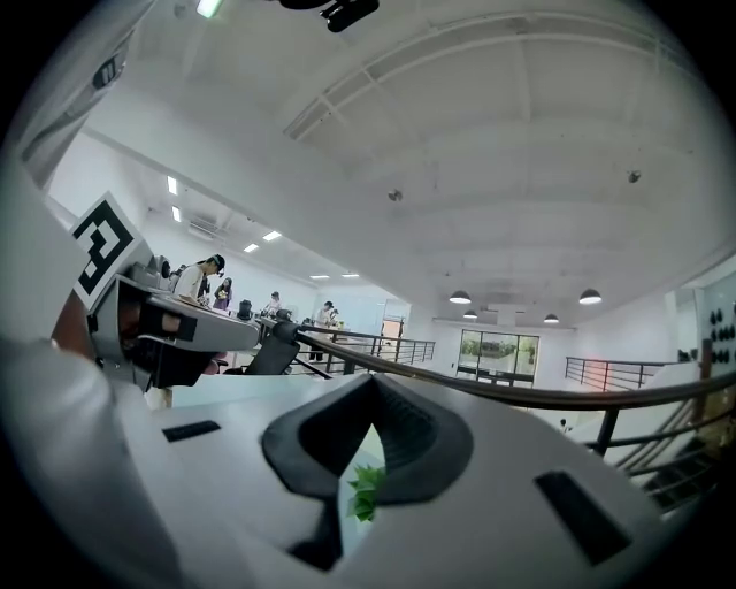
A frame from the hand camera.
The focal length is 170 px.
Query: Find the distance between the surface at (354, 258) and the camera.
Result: I'd say 3.10m.
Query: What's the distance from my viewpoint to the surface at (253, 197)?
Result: Approximately 1.58m.
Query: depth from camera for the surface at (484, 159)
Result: Close to 1.82m.
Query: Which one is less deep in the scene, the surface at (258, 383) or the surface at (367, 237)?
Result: The nearer one is the surface at (258, 383).
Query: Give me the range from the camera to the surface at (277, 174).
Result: The surface at (277, 174) sits about 1.74m away.
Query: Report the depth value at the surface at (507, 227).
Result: Roughly 2.92m from the viewpoint.
